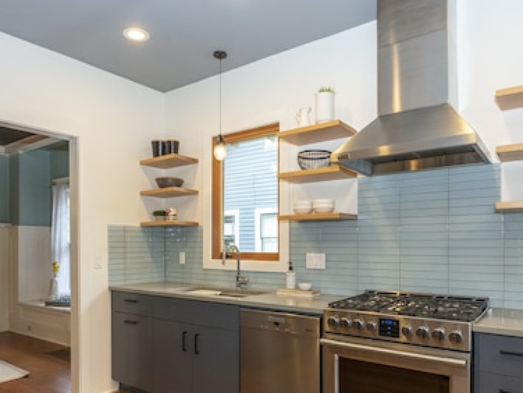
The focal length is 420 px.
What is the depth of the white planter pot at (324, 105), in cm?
290.7
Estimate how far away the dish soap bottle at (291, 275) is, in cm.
322.3
